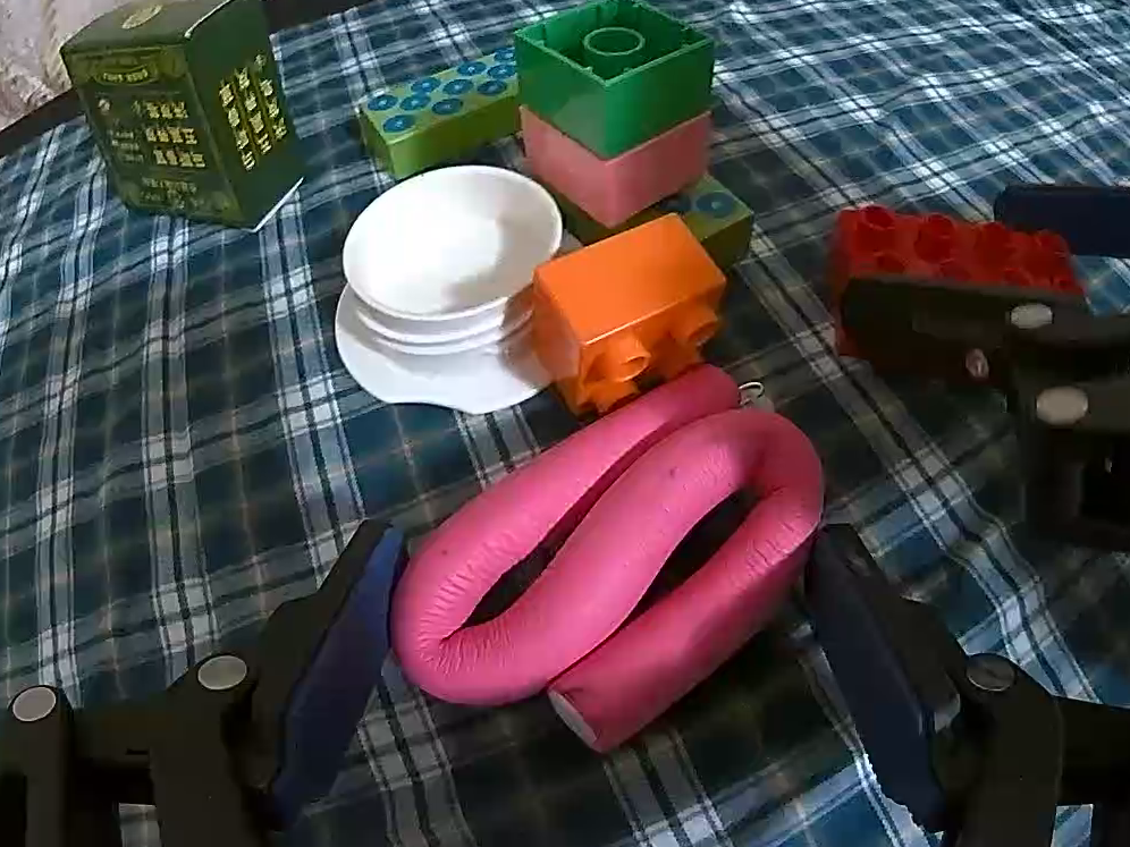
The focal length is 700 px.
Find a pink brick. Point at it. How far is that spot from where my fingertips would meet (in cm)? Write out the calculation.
Where the fingertips would meet: pixel (601, 526), depth ≈ 13.1 cm
Pink brick: pixel (620, 169), depth ≈ 14.3 cm
Forward = object depth - fingertip depth = 14.3 - 13.1 = 1.2 cm
Right of the fingertips ≈ 0.4 cm
Down from the fingertips ≈ -7.1 cm
Straight-line distance = sqrt(forward^2 + right^2 + down^2) = sqrt(1.2^2 + 0.4^2 + (-7.1)^2) = 7.2 cm
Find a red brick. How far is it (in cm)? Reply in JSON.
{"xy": [947, 248], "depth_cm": 14.6}
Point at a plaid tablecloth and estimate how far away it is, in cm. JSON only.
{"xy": [33, 430], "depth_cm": 14.3}
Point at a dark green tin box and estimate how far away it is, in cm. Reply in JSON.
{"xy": [186, 104], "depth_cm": 15.3}
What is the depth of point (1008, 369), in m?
0.098
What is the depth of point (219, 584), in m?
0.121
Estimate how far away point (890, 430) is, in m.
0.142
